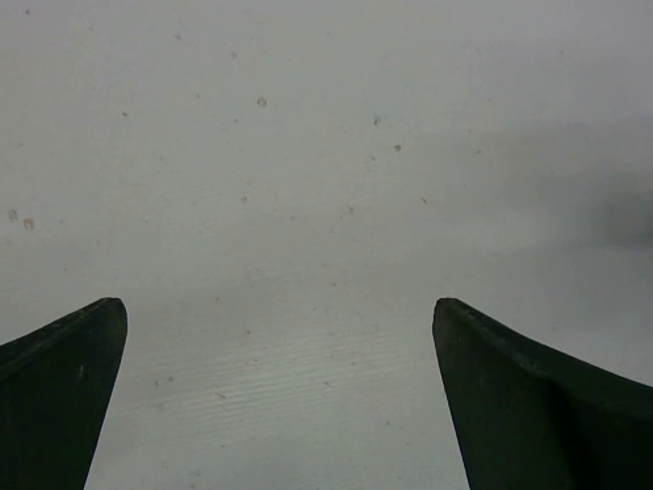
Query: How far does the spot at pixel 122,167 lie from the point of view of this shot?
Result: Approximately 33.2 cm
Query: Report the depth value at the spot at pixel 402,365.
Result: Approximately 33.1 cm
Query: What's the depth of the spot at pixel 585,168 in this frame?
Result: Approximately 44.7 cm
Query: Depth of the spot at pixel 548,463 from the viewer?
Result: Approximately 8.5 cm
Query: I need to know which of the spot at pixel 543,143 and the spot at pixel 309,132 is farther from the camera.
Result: The spot at pixel 543,143
